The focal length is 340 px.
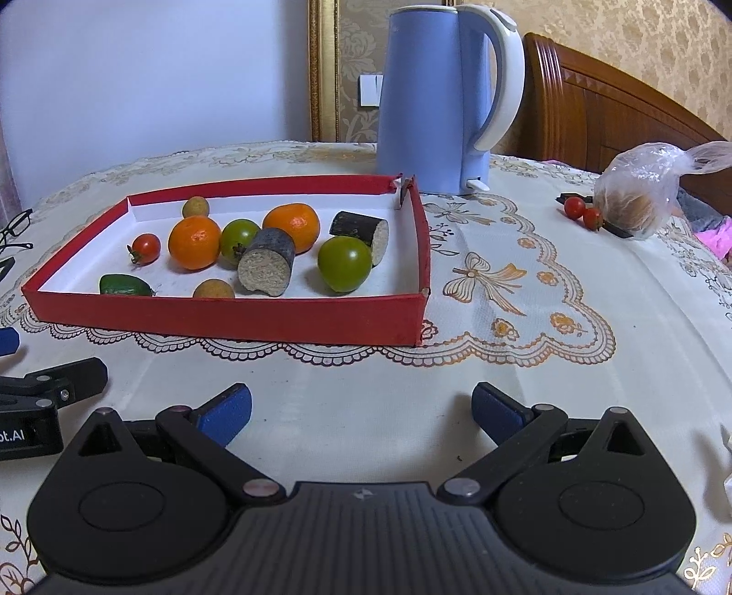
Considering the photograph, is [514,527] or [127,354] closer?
[514,527]

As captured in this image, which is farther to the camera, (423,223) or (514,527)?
(423,223)

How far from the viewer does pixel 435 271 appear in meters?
0.244

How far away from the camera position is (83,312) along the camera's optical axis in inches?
7.09

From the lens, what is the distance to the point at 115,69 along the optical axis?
65.6 cm

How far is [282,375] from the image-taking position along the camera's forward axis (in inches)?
6.64

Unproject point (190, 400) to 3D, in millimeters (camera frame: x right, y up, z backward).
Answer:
(-87, -47, -153)

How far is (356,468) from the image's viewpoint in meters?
0.128

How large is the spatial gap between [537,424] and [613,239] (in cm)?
35.1

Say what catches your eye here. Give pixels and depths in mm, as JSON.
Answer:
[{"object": "plastic bag", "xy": [641, 188], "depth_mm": 260}, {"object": "blue kettle", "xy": [439, 96], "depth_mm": 314}, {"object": "red tray", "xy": [229, 316], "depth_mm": 171}, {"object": "red cherry tomato", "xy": [145, 247], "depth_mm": 242}, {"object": "green fruit", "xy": [125, 285], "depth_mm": 189}, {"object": "bed headboard", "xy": [609, 110], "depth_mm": 782}]

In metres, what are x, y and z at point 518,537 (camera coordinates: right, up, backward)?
(0.025, -0.037, -0.041)

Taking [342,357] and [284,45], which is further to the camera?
[284,45]

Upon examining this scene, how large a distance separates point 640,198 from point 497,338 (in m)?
0.277

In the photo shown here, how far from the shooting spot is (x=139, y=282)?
19.8 cm

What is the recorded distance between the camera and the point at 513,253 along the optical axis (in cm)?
26.7

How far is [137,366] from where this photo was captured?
16.7 centimetres

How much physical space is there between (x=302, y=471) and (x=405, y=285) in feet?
0.441

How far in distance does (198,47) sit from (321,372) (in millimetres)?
1040
